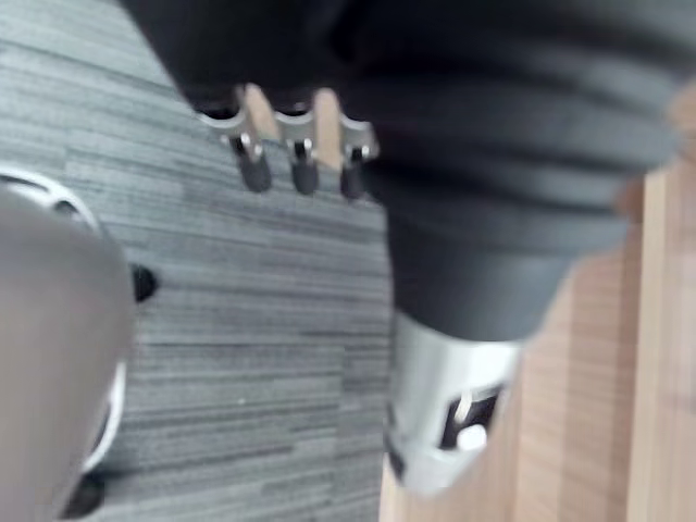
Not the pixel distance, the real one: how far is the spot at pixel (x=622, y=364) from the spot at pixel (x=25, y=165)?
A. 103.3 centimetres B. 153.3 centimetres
A. 103.3 centimetres
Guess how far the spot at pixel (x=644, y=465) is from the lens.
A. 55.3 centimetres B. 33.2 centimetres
B. 33.2 centimetres
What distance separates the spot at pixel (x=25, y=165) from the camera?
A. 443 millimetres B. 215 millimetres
A. 443 millimetres
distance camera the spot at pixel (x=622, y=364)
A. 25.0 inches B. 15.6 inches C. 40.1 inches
A. 25.0 inches
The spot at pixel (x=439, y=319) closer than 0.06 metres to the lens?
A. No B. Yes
A. No
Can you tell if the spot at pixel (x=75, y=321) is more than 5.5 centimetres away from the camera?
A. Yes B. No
A. Yes
